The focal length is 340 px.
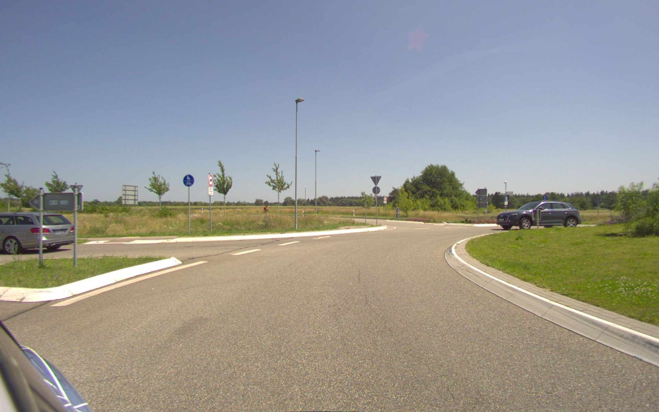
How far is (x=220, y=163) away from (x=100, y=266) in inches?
1550

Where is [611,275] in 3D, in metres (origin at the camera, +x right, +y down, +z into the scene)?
(4.70, 1.13, 5.59)

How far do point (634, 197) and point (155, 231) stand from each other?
22.4 meters

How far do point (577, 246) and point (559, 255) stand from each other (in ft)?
4.85

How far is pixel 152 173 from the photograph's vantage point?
4984 centimetres

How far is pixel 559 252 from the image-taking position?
8.14m

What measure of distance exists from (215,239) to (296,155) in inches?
334

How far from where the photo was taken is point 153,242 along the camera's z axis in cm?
1637

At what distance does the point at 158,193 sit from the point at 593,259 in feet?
174

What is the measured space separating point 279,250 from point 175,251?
3.91 m

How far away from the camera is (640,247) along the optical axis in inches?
293

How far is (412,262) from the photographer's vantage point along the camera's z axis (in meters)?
8.77

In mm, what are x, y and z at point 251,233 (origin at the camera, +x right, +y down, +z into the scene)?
(-3763, 1429, 17695)

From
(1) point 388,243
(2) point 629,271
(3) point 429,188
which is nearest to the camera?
(2) point 629,271

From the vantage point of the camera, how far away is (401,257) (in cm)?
972

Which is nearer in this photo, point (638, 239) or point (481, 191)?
point (638, 239)

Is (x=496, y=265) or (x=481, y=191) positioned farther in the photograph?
(x=481, y=191)

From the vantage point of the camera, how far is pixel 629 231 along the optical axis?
954 centimetres

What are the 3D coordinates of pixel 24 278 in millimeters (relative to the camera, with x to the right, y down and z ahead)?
(-5777, 1380, 6594)

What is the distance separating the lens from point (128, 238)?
63.8 ft

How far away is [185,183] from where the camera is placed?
55.9ft

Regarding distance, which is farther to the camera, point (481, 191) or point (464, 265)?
point (481, 191)

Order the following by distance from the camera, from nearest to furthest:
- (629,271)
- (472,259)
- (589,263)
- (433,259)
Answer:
(629,271) < (589,263) < (472,259) < (433,259)
